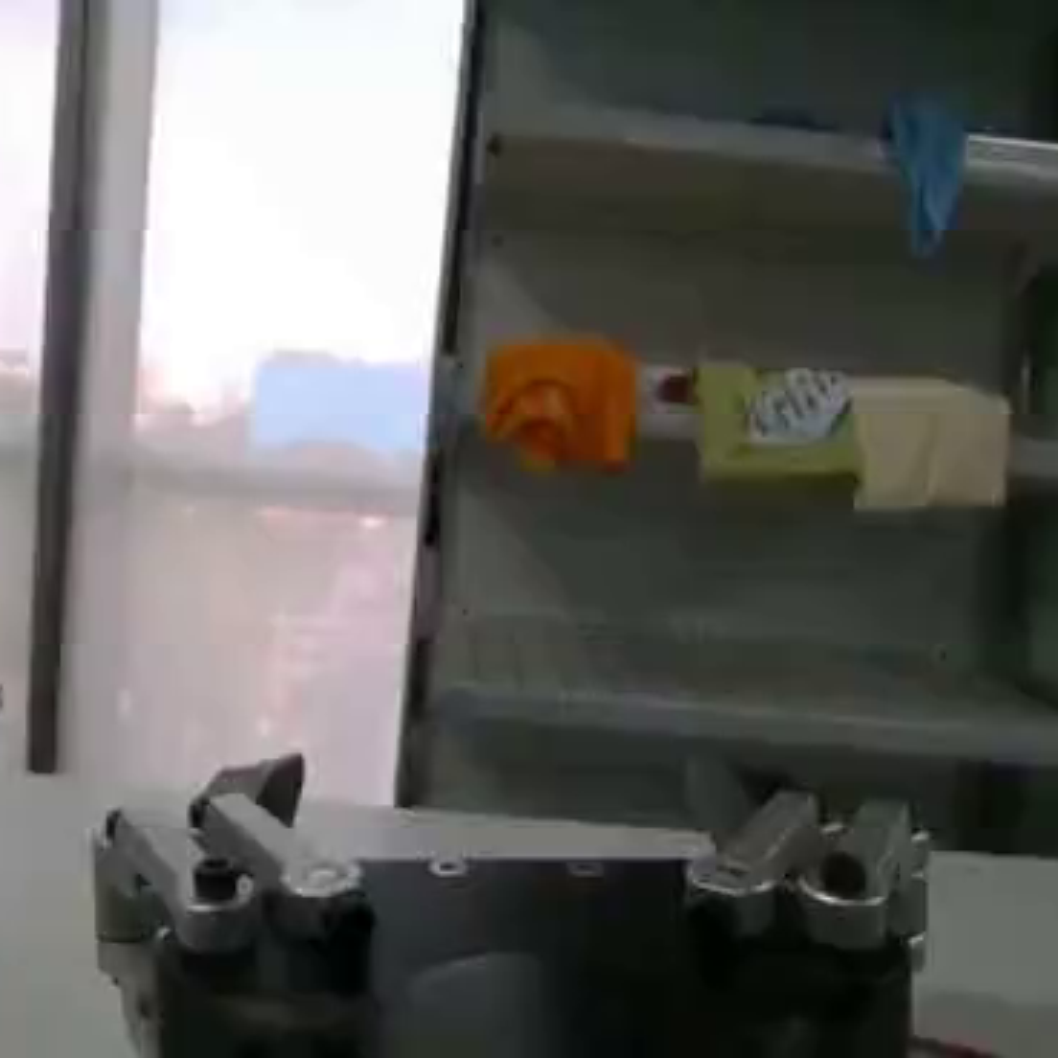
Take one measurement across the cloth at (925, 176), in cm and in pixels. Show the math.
Actual size ≈ 19.0 cm
Opposite edges: (925, 99), (925, 254)
Apparent size = 254 - 99 = 155 px
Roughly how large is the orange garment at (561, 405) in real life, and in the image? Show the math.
Actual size ≈ 18.6 cm
Opposite edges: (481, 405), (636, 405)
Apparent size = 636 - 481 = 155 px
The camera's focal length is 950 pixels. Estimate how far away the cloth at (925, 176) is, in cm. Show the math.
Depth = focal length * actual size / apparent size = 950 * 19.0 / 155 = 116.5 cm
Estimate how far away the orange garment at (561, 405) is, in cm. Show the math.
Depth = focal length * actual size / apparent size = 950 * 18.6 / 155 = 114.0 cm
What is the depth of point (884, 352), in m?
1.543
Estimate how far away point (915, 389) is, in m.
1.160
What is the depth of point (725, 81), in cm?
150.7
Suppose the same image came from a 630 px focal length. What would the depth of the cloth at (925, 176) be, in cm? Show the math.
Depth = focal length * actual size / apparent size = 630 * 19.0 / 155 = 77.2 cm
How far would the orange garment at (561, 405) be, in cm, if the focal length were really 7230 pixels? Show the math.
Depth = focal length * actual size / apparent size = 7230 * 18.6 / 155 = 867.6 cm
